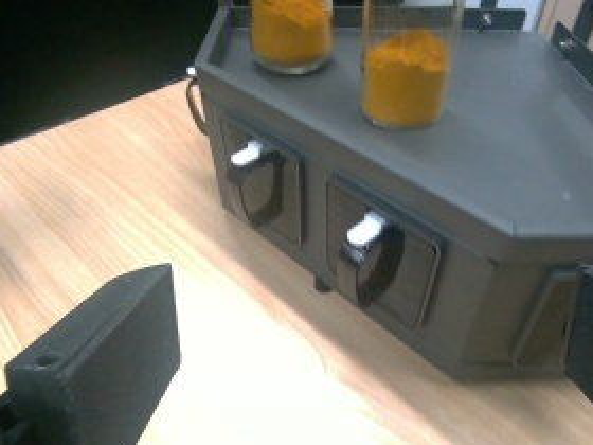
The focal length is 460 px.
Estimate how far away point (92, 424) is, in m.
0.066
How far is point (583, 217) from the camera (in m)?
0.246
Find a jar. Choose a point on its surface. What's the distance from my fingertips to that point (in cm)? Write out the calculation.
Where the fingertips would meet: at (365, 290), depth ~ 11.2 cm
Jar: at (291, 32), depth ~ 33.1 cm
Forward = object depth - fingertip depth = 33.1 - 11.2 = 21.9 cm
Right of the fingertips ~ -3.6 cm
Down from the fingertips ~ -17.0 cm
Total distance = sqrt(forward**2 + right**2 + down**2) = sqrt(21.9**2 + (-3.6)**2 + (-17.0)**2) = 28.0 cm
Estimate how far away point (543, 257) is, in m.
0.220
